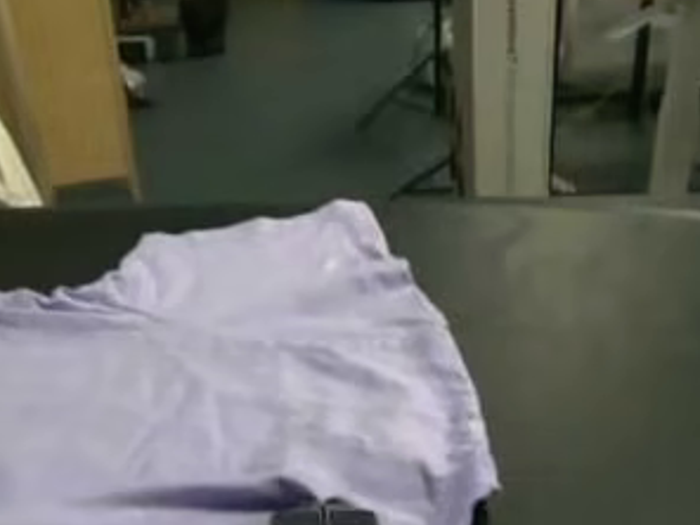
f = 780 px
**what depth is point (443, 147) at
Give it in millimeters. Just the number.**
3007

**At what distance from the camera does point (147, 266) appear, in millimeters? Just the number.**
465

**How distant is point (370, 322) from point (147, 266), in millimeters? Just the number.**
154

